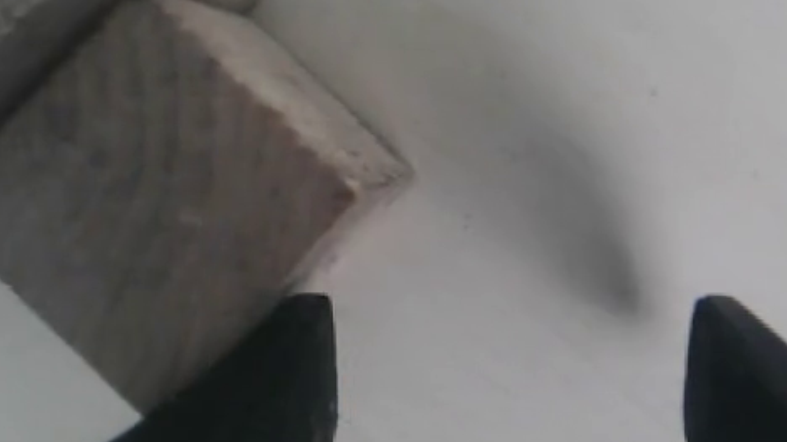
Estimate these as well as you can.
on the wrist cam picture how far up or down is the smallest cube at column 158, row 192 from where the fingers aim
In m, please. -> Up by 0.031 m.
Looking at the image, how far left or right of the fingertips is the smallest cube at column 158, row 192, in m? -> Left by 0.043 m.
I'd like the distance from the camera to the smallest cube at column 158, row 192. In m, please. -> Around 0.100 m.
